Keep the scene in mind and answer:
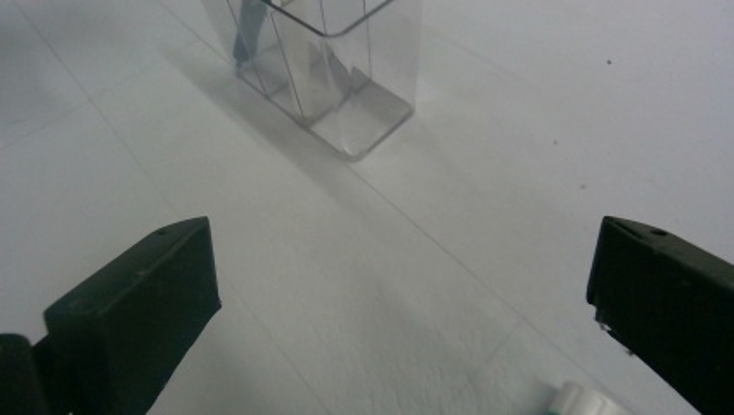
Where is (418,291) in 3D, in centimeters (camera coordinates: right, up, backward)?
(2.5, -4.1, -18.4)

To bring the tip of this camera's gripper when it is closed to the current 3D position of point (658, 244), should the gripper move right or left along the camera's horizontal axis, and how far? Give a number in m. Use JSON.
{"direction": "right", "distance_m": 0.048}

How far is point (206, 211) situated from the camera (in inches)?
8.51

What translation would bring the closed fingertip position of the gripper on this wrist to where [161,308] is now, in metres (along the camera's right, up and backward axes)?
(-0.046, -0.012, 0.044)

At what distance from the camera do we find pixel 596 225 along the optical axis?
0.637 ft

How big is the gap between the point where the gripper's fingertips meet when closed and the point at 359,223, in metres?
0.093

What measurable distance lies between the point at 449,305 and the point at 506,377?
0.039 m

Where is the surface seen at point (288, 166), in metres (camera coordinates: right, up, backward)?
(-0.047, 0.024, -0.228)

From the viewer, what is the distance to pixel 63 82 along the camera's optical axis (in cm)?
28.2

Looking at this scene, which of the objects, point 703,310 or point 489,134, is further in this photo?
point 489,134

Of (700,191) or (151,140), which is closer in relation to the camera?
(700,191)

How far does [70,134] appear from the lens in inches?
10.02

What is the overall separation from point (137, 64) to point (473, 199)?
0.879 feet

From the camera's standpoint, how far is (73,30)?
0.313 m

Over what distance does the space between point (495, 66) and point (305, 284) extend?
19.3cm

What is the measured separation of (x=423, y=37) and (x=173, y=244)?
0.838 feet

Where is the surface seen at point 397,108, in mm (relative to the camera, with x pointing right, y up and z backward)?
(18, 59, -224)

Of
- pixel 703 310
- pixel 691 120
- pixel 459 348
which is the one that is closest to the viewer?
pixel 703 310

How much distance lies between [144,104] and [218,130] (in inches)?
2.60

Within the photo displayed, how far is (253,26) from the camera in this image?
7.60 inches

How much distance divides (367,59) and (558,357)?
158mm

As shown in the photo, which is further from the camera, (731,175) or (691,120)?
(691,120)

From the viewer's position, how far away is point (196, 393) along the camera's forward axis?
16.9 centimetres

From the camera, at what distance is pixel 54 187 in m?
0.233

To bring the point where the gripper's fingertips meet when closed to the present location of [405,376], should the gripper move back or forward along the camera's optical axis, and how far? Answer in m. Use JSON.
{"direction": "forward", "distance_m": 0.053}

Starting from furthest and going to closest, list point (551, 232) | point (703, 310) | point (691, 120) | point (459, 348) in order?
point (691, 120)
point (551, 232)
point (459, 348)
point (703, 310)

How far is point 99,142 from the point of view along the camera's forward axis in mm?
249
